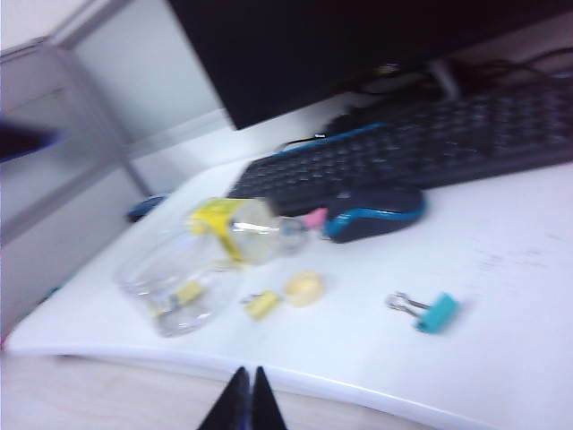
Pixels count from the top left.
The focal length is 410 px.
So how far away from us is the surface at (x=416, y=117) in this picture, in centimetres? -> 47.2 cm.
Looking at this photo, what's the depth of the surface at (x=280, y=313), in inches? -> 13.2 in.
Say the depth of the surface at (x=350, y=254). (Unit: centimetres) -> 35.9 cm.
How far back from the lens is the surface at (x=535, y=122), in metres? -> 0.354 m.
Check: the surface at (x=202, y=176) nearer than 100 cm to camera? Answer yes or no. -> Yes.
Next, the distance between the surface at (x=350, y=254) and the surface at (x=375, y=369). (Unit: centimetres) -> 12.7 cm.
